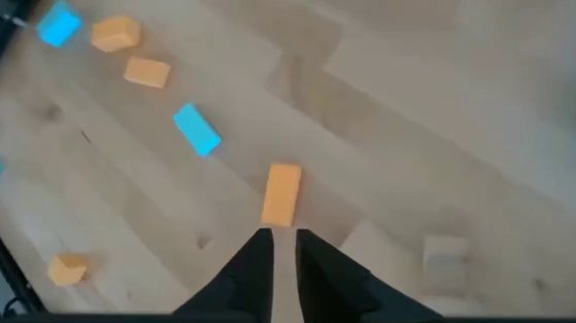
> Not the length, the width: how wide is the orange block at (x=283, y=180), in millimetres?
33mm, roughly.
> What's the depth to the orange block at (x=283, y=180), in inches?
I'd estimate 13.3in.
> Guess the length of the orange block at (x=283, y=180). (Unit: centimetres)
It's 6.0cm long.
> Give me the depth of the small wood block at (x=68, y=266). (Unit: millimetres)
Close to 439mm.
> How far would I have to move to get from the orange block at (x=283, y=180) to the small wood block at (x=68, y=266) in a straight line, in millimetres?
Around 314mm.
